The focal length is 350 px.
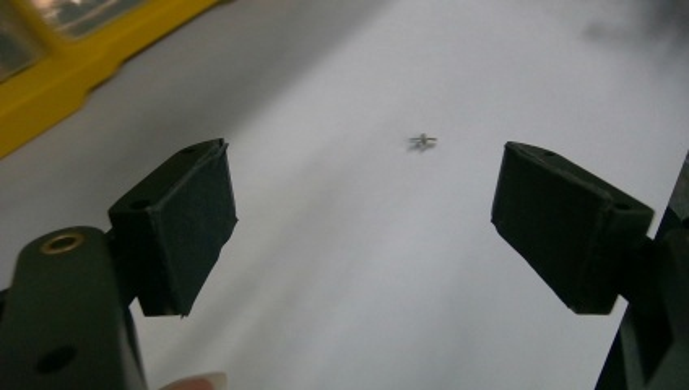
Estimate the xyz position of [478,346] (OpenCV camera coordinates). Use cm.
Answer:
(7.0, 8.0, 18.4)

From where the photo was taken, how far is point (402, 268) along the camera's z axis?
0.637ft

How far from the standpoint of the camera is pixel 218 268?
180mm

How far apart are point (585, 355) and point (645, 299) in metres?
0.16

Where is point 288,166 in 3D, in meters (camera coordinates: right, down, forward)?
(-0.033, -0.017, 0.207)

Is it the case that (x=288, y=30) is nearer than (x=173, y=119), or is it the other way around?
(x=173, y=119)

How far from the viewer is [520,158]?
0.308 ft

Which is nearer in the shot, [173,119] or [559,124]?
[173,119]

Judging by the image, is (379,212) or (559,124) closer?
(379,212)

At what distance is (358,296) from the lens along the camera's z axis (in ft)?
0.61

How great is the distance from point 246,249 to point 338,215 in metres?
0.05

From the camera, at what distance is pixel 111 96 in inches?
8.16

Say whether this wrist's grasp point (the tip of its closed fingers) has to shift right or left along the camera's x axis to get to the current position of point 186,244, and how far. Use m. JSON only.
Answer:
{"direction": "left", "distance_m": 0.041}

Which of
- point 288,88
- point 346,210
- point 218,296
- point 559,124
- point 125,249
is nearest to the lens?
point 125,249

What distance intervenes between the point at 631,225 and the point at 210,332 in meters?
0.17

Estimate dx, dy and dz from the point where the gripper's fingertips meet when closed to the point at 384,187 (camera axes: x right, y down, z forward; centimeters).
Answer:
(1.9, 0.0, 10.3)

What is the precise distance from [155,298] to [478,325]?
16.6cm

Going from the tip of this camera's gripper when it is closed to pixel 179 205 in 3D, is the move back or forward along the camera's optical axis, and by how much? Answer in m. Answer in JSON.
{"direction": "back", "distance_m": 0.030}

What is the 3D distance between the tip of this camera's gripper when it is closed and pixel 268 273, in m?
0.10

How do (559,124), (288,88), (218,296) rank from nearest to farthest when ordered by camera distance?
(218,296), (288,88), (559,124)

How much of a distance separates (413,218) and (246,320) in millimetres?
106

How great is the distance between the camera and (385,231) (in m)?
0.20

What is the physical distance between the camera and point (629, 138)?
0.841 ft

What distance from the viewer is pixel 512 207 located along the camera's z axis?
9.9cm

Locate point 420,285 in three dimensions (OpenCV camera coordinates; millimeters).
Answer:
(41, 49, 192)

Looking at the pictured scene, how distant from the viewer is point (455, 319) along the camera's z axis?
0.617 feet

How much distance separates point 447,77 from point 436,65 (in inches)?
0.48
